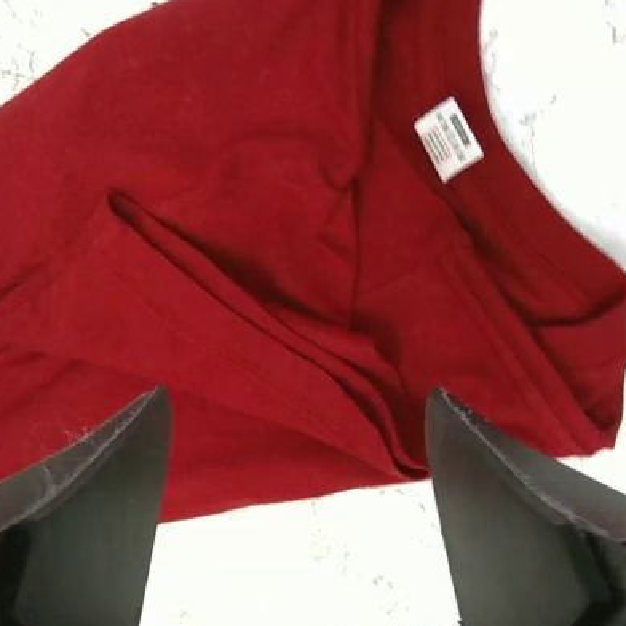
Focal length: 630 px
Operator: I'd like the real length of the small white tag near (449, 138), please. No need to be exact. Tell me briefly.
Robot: Roughly 27 millimetres.
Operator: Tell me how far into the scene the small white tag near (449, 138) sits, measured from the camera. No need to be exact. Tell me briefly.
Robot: About 242 millimetres from the camera.
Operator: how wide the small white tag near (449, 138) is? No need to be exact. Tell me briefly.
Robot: About 18 millimetres across.
